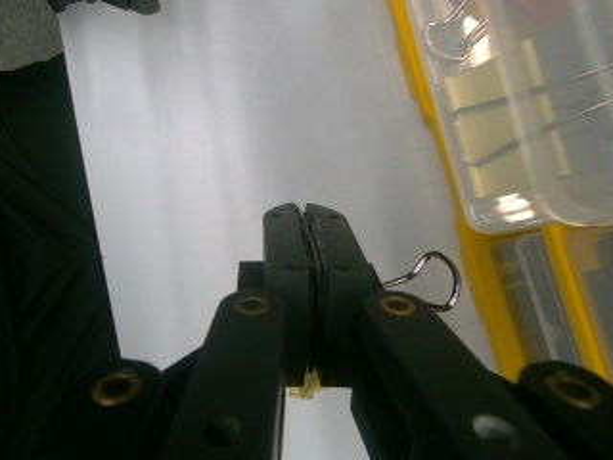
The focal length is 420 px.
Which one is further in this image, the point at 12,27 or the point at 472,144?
the point at 12,27

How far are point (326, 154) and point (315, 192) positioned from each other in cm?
3.5

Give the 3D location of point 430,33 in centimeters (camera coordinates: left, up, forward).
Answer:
(-9.4, 15.2, 33.1)

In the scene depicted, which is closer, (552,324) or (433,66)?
(552,324)

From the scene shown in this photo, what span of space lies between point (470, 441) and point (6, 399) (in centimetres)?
45.7

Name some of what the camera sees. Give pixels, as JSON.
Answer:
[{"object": "binder clip", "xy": [454, 282]}, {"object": "open drawer", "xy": [552, 106]}]

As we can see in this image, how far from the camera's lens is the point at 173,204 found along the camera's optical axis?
1.166 ft

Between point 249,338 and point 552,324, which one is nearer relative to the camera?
point 249,338

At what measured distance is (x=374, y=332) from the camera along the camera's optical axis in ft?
0.235

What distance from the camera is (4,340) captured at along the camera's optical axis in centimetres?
35.8

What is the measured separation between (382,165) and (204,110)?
164mm

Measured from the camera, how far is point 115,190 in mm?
354

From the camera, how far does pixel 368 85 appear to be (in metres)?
0.371

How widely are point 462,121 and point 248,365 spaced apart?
0.975 ft

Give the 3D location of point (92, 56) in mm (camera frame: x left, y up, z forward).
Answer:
(197, 160, 365)

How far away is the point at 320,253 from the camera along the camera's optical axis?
0.093 m

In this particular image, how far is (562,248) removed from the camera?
239 mm

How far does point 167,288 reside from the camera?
34.9cm
